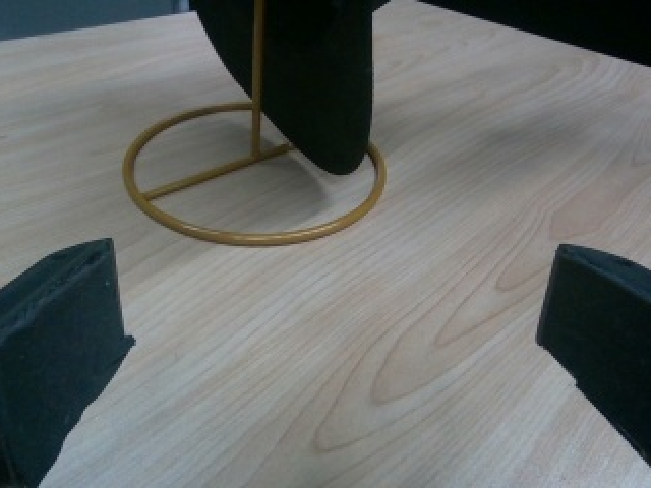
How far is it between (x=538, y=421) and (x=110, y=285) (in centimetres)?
15.3

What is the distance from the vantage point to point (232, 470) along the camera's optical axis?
13.8cm

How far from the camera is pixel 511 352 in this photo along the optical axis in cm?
18.6

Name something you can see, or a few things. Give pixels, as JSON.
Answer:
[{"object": "wire stand", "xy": [257, 153]}]

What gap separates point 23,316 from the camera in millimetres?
61

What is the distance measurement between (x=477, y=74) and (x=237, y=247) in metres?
0.332

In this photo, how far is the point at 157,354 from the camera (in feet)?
0.546

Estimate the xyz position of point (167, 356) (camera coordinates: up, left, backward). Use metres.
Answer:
(-0.044, 0.061, -0.166)

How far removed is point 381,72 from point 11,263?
13.57 inches

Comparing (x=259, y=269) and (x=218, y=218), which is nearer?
(x=259, y=269)

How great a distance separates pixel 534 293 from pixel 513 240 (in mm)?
39

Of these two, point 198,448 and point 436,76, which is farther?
point 436,76

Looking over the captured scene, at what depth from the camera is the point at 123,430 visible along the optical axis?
0.143 metres

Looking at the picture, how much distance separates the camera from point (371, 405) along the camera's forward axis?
0.528 feet

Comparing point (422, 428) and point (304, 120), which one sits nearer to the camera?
point (422, 428)

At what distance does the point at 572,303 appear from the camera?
8.3 centimetres

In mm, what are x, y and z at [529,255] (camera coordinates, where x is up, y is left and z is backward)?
(-6, -104, -236)

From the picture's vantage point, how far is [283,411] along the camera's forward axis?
0.155m
